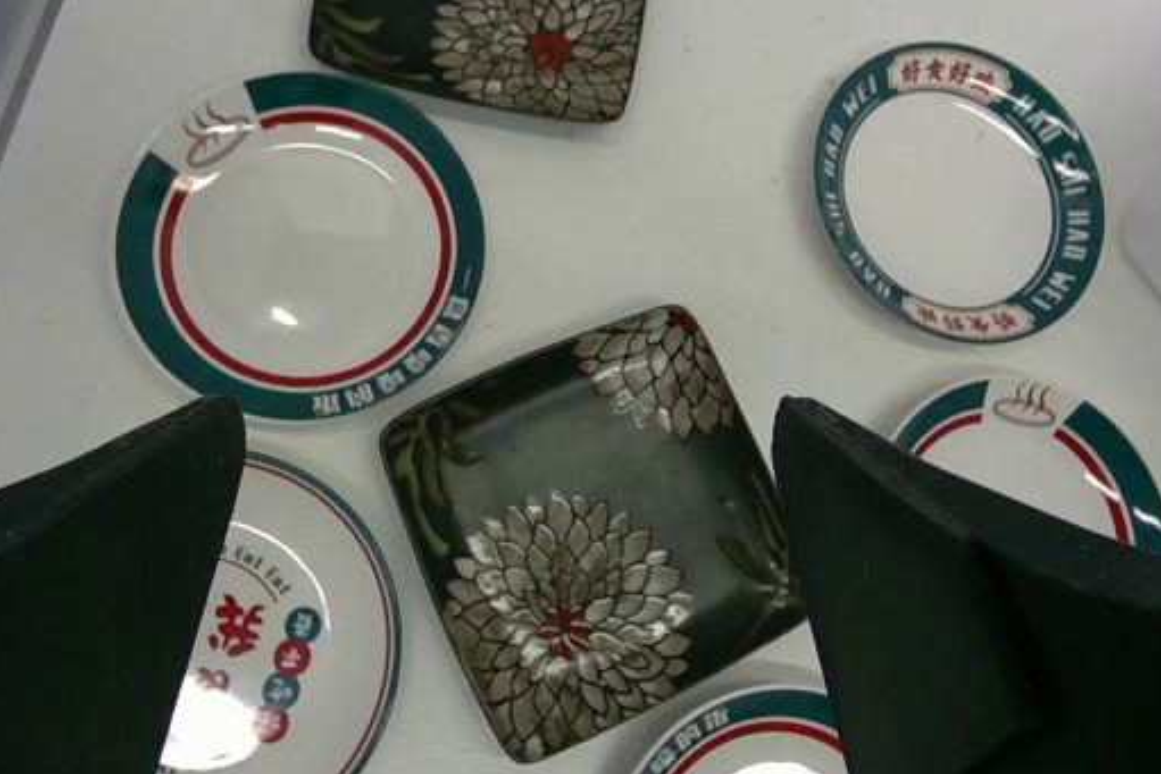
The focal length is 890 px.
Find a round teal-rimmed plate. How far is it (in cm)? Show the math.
Position in the image: (1012, 432)
Opposite edges: (929, 398), (1160, 494)
Size in the image = √((1160 - 929)² + (494 - 398)²) = 250 px
True size ≈ 15.5 cm
Depth = focal length · true size / size in the image = 890 · 15.5 / 250 = 55.2 cm
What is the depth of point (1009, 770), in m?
0.077
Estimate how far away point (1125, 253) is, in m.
0.580
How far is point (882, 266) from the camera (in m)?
0.549
